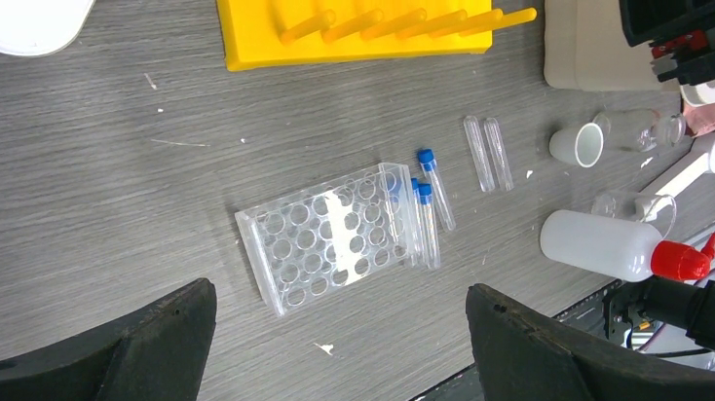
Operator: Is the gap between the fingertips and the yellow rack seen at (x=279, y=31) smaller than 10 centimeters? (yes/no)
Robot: No
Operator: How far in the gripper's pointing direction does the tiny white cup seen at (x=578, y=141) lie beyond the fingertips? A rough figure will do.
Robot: Roughly 27 centimeters.
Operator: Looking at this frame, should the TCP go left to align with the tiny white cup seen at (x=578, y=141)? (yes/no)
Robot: No
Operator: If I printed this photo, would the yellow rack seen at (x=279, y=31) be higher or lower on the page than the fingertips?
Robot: The yellow rack seen at (x=279, y=31) is higher in the photo.
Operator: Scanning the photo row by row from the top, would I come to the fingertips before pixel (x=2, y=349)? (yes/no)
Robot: Yes.
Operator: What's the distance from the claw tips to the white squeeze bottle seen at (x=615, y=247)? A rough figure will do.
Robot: The gap is 37 centimeters.
